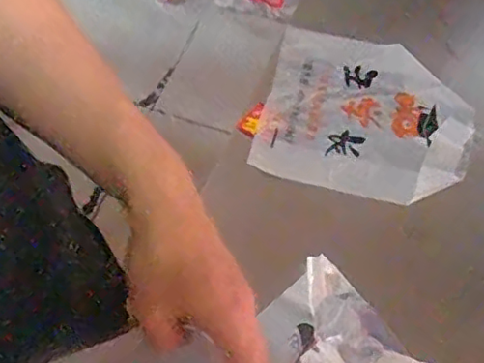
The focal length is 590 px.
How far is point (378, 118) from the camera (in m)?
0.86
